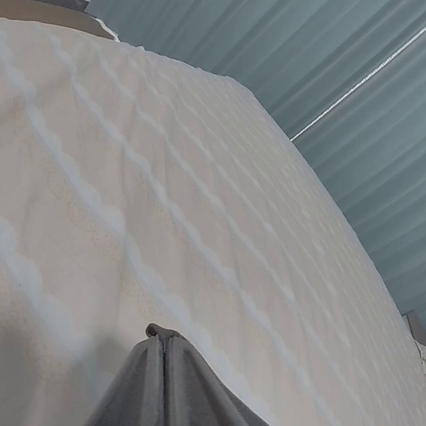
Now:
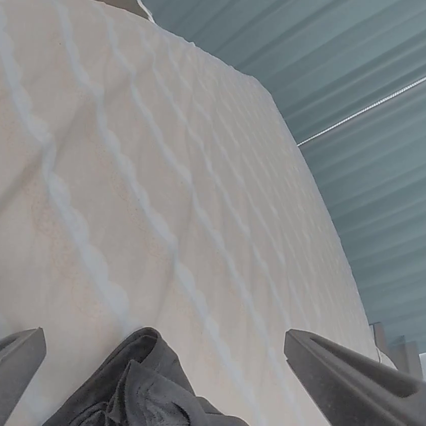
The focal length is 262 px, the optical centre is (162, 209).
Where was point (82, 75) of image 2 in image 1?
out of view
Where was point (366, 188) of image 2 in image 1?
[373, 172]
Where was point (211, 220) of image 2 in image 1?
[165, 278]
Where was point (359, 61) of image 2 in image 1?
[338, 39]
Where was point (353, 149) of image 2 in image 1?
[351, 134]
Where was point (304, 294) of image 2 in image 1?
[325, 327]
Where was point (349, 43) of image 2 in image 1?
[324, 22]
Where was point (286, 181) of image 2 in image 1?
[282, 186]
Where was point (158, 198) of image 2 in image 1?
[58, 269]
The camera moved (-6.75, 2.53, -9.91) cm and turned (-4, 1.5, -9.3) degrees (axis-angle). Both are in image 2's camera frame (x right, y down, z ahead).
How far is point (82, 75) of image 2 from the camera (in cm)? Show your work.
Match in image 1: out of view, so can't triangulate
Estimated depth ~ 23.5 cm
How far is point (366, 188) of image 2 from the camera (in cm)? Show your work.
Match in image 1: (373, 172)
Lens distortion: too large to triangulate
Estimated depth ~ 117.9 cm
